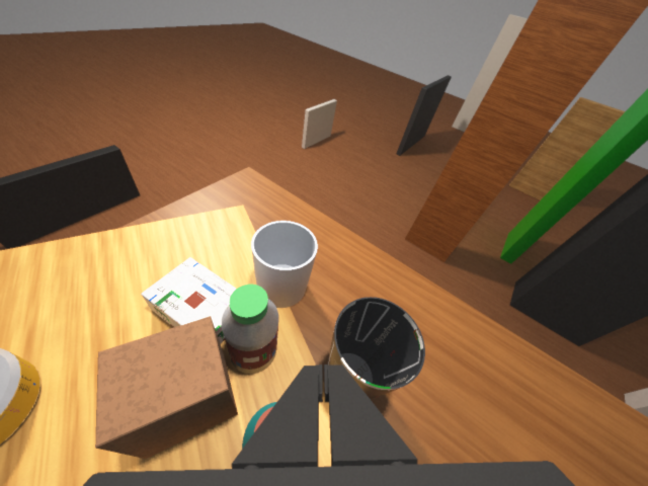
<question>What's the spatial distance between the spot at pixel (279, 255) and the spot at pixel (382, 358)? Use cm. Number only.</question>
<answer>17.4</answer>
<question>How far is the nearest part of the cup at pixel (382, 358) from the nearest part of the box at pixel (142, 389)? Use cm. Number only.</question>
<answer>8.0</answer>
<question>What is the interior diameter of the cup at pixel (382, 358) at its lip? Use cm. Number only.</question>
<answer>7.0</answer>
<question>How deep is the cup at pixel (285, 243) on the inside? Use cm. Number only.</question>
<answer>7.7</answer>
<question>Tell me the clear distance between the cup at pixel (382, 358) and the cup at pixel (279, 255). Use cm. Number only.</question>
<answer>6.7</answer>
